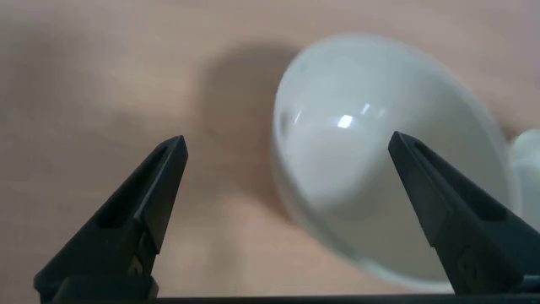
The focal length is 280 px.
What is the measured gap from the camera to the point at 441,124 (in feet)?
0.615

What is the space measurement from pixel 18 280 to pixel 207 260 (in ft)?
0.285

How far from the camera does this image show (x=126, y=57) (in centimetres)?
19.5

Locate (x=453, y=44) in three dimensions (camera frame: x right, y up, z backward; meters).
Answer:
(0.245, 0.145, -0.361)

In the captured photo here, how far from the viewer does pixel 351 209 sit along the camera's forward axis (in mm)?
198

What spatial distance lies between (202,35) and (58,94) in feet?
0.371

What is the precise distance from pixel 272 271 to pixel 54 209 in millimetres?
124

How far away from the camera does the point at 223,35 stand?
9.21 inches

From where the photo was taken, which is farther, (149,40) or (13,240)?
(149,40)

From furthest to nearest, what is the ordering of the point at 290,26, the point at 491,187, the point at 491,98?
the point at 491,98, the point at 290,26, the point at 491,187

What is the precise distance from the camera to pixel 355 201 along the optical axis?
20.2 cm

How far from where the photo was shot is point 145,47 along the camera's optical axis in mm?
203

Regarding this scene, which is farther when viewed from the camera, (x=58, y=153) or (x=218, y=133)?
(x=218, y=133)

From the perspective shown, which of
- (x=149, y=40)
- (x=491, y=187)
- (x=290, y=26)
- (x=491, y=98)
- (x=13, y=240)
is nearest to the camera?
(x=13, y=240)

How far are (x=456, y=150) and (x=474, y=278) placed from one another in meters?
0.130

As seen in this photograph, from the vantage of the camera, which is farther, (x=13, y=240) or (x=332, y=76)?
(x=332, y=76)

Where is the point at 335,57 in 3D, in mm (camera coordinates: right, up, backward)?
(42, 60, -172)

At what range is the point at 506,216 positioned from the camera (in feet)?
0.257

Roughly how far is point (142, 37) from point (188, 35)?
3.5 centimetres

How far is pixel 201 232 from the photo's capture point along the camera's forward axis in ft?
0.528

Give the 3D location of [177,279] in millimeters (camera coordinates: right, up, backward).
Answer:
(-49, -68, -147)

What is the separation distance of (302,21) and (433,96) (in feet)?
0.499

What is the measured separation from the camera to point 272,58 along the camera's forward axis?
0.789 ft
